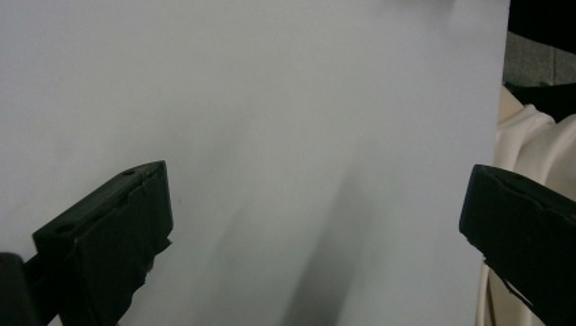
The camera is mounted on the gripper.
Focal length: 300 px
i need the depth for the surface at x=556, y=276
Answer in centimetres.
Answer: Depth: 6.3 centimetres.
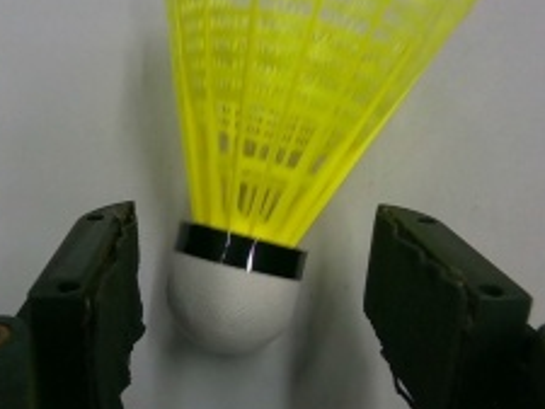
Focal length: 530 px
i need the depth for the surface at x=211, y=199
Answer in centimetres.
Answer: Depth: 9.7 centimetres.
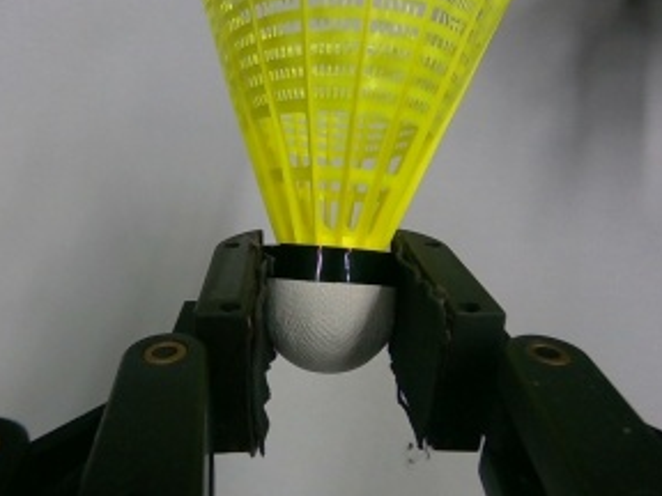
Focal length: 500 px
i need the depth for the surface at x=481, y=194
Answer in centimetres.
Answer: Depth: 26.0 centimetres.
